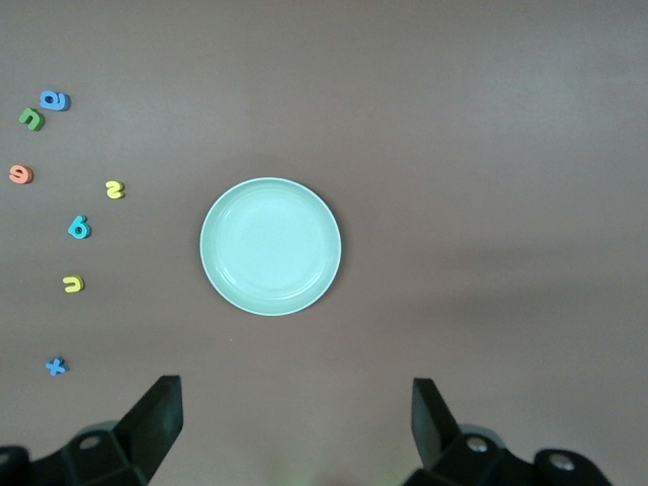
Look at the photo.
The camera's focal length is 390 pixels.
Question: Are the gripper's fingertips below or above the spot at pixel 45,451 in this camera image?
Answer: Above.

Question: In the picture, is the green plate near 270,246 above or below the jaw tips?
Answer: Above.

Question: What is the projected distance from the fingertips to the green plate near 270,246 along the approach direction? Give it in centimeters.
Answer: 41.0 cm.

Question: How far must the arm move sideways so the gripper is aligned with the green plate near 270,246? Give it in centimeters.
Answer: Left 6.6 cm.

